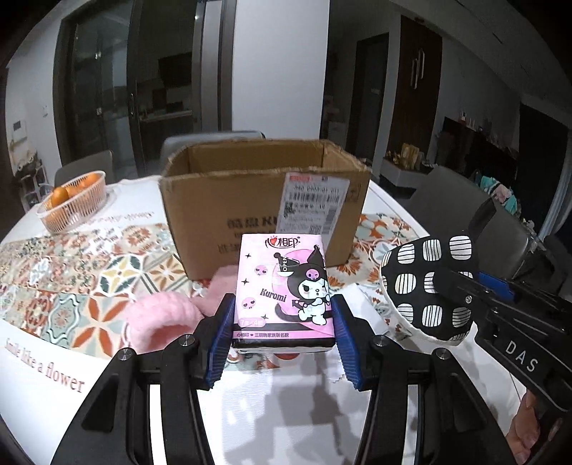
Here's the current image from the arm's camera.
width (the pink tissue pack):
5.0 centimetres.
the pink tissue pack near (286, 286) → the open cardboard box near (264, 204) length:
13.2 centimetres.
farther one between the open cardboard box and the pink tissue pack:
The open cardboard box.
